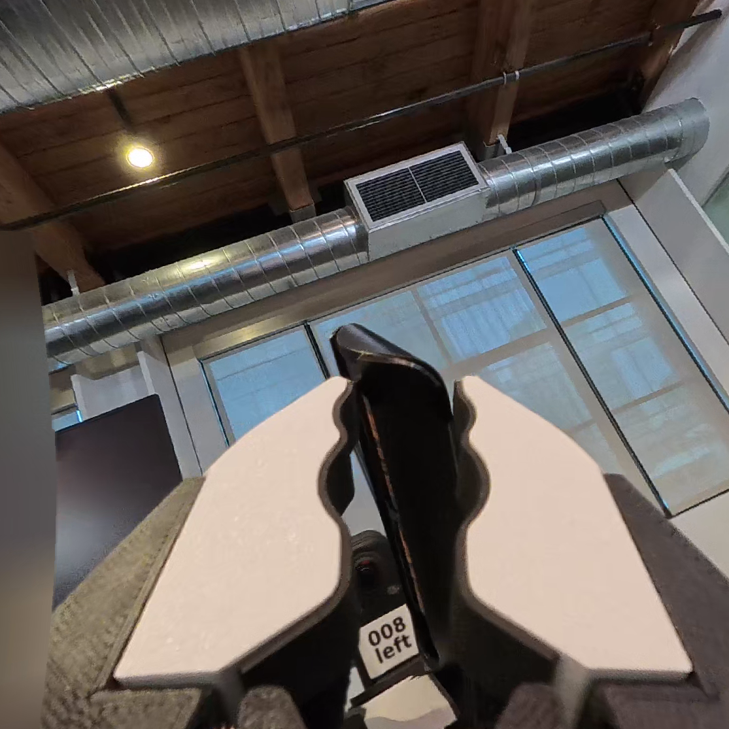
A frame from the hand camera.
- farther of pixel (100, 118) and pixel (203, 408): pixel (203, 408)
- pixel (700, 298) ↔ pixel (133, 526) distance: 350 cm
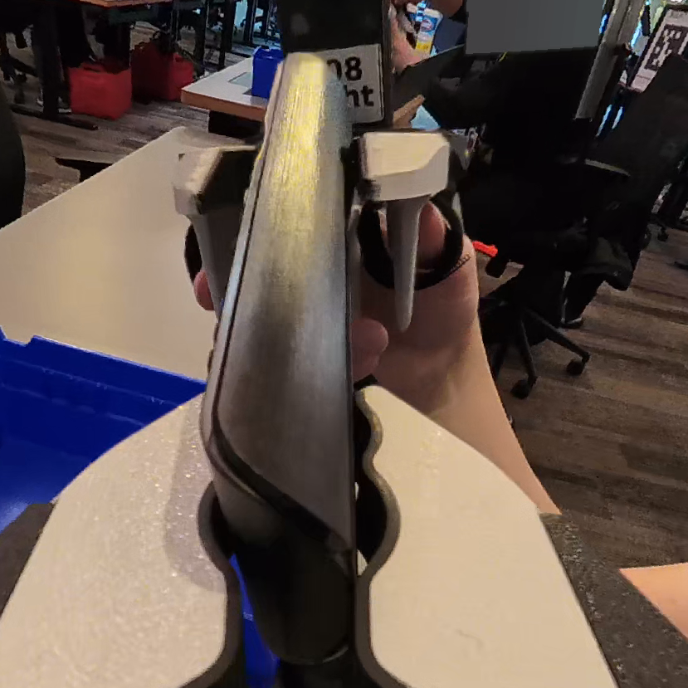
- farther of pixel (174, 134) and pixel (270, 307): pixel (174, 134)
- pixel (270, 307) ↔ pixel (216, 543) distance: 4 cm
